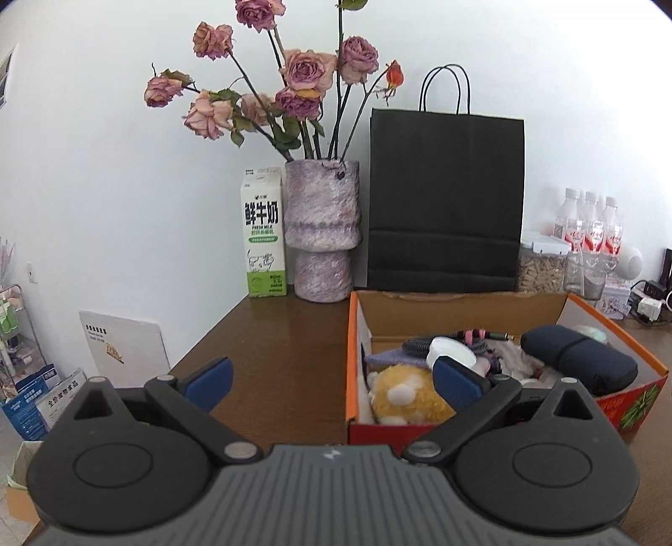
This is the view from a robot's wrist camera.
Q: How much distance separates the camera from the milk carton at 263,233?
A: 53.5 centimeters.
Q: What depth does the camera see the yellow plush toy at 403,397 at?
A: About 23.3 centimeters from the camera.
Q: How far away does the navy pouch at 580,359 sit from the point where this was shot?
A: It's about 21.2 centimeters away.
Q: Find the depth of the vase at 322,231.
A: I'd estimate 48.9 centimeters.
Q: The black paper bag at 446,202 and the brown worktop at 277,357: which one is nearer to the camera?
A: That would be the brown worktop.
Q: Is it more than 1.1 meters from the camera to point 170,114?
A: No
